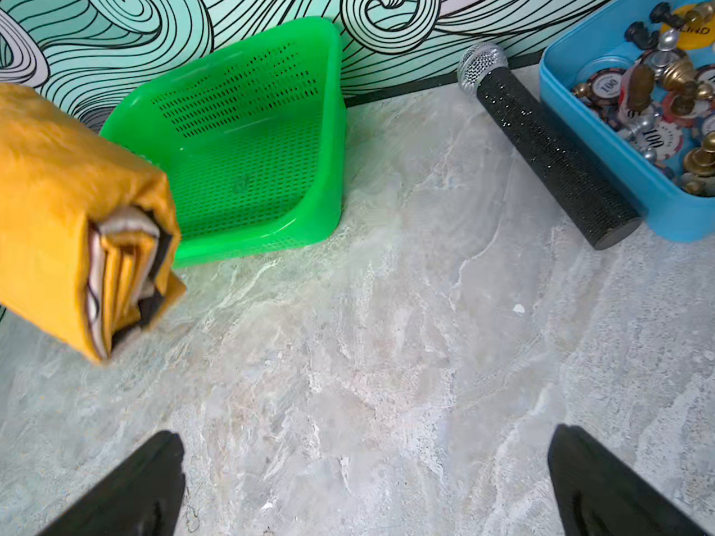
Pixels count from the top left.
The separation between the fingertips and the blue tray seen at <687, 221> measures 288 millimeters.
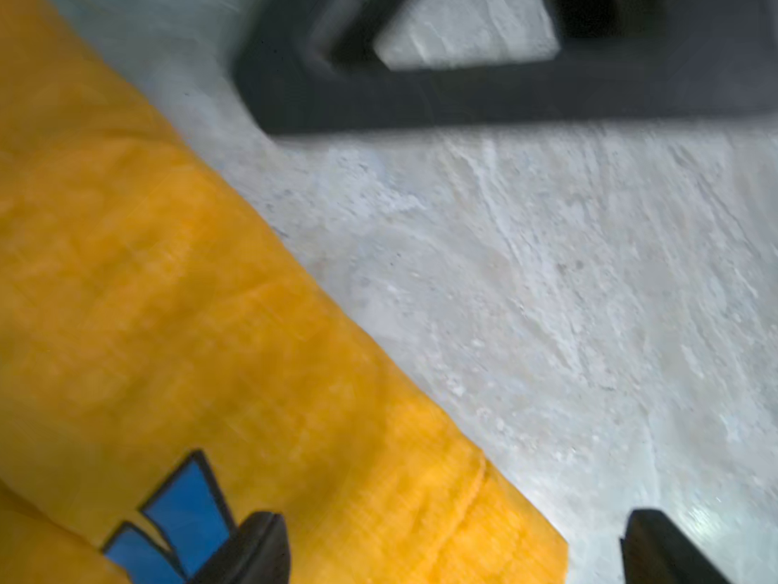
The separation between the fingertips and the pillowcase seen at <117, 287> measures 118 millimeters.
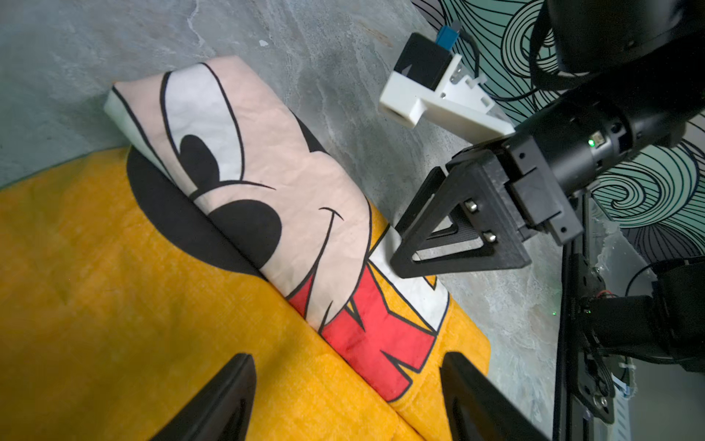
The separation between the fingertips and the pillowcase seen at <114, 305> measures 117 millimeters.
